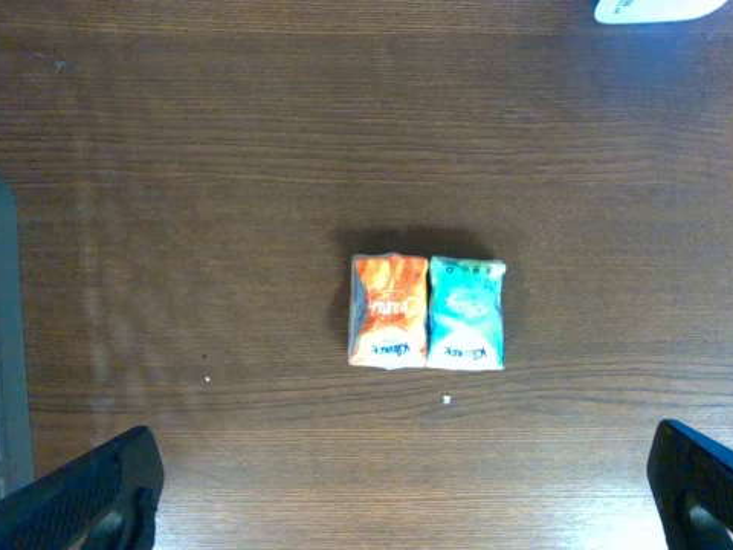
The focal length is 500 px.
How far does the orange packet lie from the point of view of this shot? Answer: Roughly 12.9 inches.
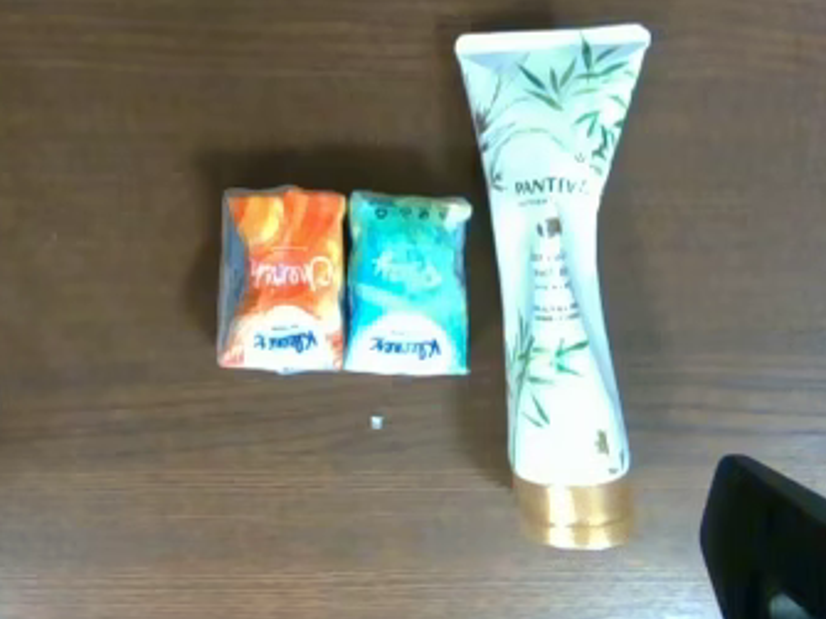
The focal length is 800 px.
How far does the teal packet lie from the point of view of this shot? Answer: Roughly 12.8 inches.
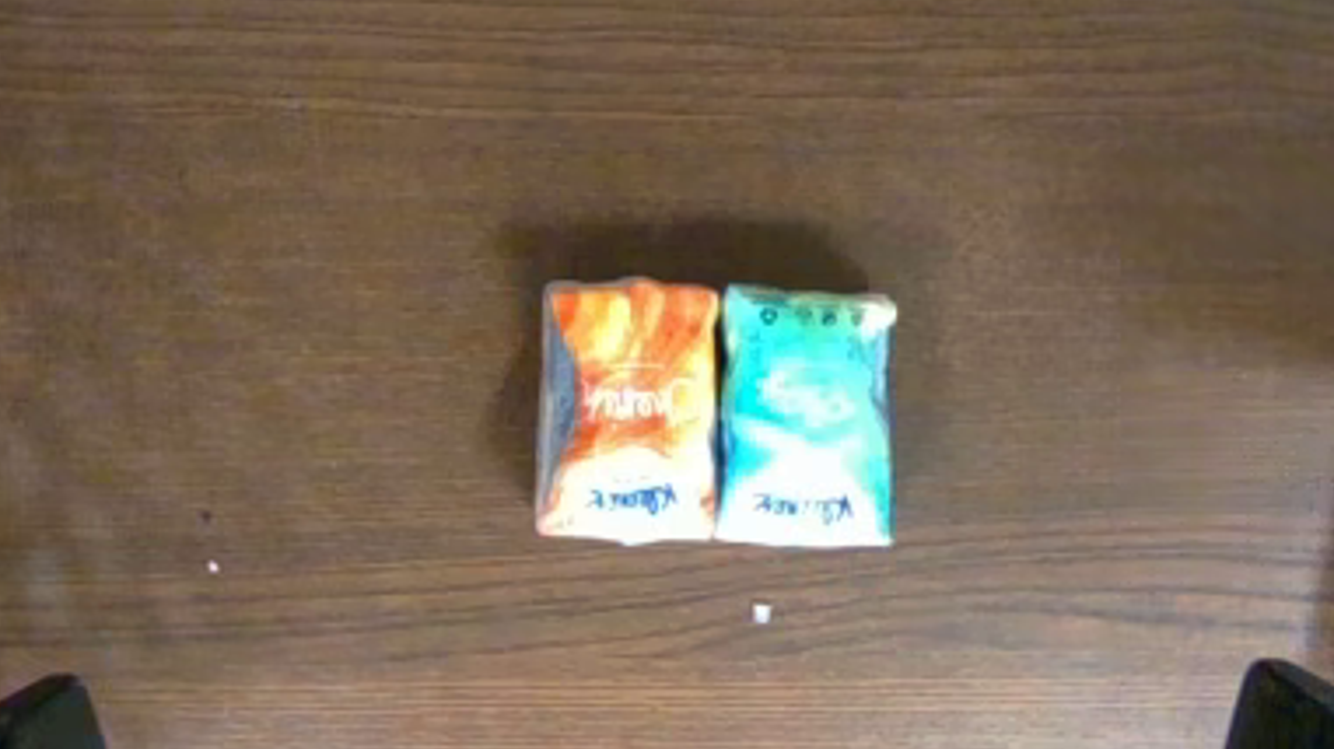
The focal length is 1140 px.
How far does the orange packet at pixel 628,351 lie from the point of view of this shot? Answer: Roughly 12.9 inches.
